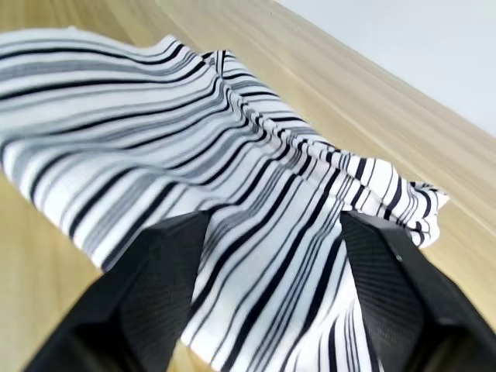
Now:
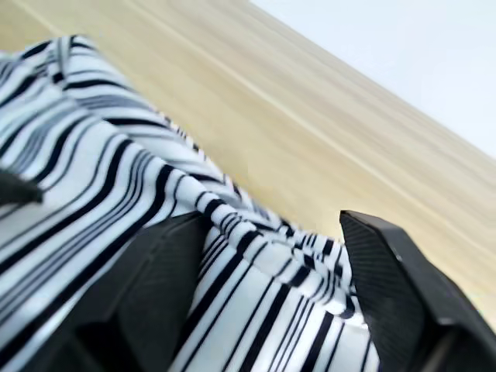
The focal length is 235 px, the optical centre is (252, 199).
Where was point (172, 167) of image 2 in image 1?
[272, 160]
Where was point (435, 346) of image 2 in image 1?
on the gripper
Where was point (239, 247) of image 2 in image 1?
[309, 223]
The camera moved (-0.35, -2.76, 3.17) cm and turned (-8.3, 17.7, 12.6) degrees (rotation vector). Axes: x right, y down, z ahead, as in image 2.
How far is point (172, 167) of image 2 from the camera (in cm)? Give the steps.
In image 1: (272, 160)
Lens distortion: small
Without the rotation = (272, 160) rotated by (8.3, -17.7, -12.6) degrees = (185, 127)
Shift in y = 127 - 167 = -40 px
Pixels from centre = 127 - 199 = -72 px
Depth = (focal length · move down - pixels from centre · move ahead) / shift = (235 · (-2.76) - (-72) · 3.17) / (-40) = (-648.6 - (-228.24)) / (-40) = -420.36 / (-40) = 10.5 cm
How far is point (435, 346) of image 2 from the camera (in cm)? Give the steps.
In image 1: it moves with the camera, so can't triangulate
Depth ≈ 5.4 cm
